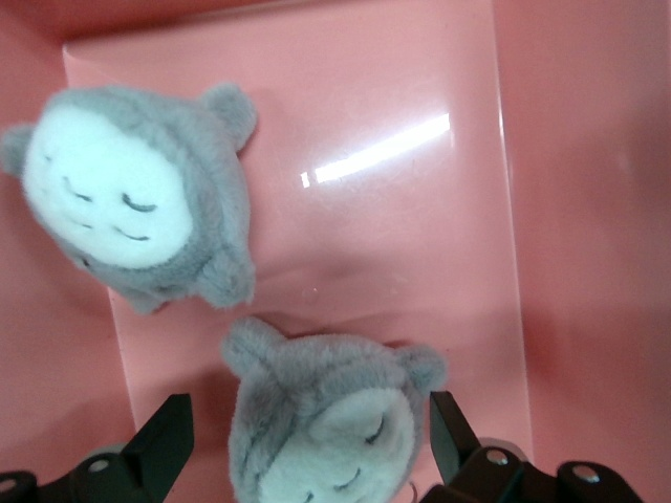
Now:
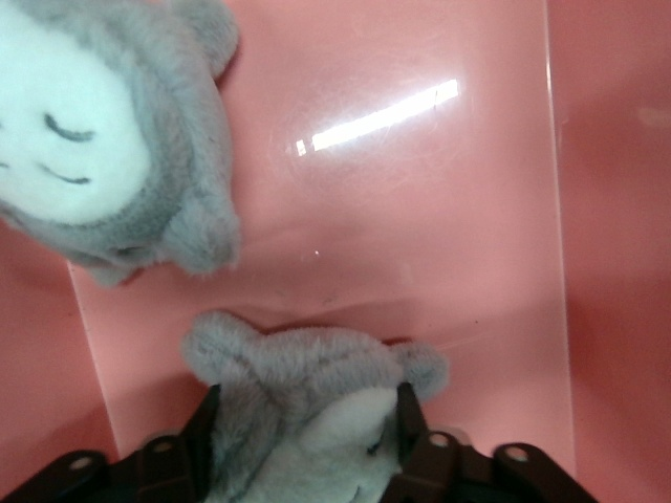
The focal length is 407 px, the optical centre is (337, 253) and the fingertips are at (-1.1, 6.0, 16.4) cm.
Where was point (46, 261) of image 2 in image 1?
[93, 292]
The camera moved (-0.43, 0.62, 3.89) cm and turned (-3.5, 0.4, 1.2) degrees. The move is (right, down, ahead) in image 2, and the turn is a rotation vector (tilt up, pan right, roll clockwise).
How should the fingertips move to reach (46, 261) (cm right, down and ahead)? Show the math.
Same point in image 1: (93, 292)
Lens distortion: small
Corrected for the turn = (93, 292) rotated by (3.5, -0.4, -1.2) degrees = (91, 272)
Disparity in x = 91 - 46 = 45 px
Pixels from centre = 91 - 337 = -246 px
Depth = (focal length * move right - pixels from centre * move ahead) / disparity = (407 * (-0.43) - (-246) * 3.89) / 45 = (-175.01 - (-956.94)) / 45 = 781.93 / 45 = 17.4 cm
Right of the camera ≈ -12.6 cm
Down from the camera ≈ 0.4 cm
From the fingertips = (right, down, depth) - fingertips = (-12.6, 0.4, 17.4) - (-1.1, 6.0, 16.4) = (-11.5, -5.6, 1.0) cm
If I closed now, would that point be between the fingertips? no
